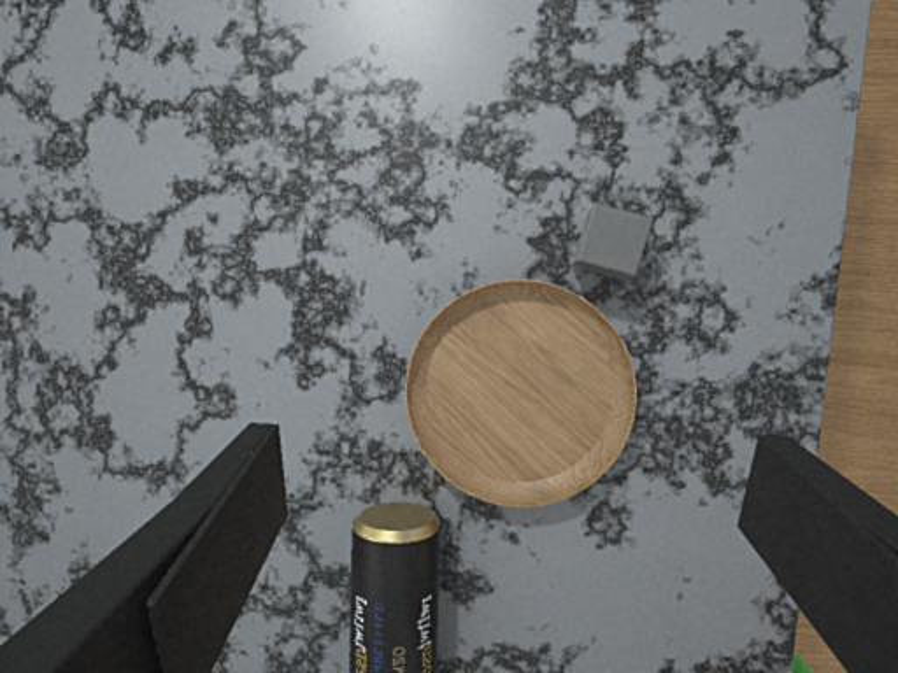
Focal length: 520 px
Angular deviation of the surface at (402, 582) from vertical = 69°
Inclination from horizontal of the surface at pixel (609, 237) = 0°
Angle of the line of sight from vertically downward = 7°
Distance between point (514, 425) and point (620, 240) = 5 inches
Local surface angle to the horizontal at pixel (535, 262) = 0°
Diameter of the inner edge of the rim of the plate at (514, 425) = 5 inches
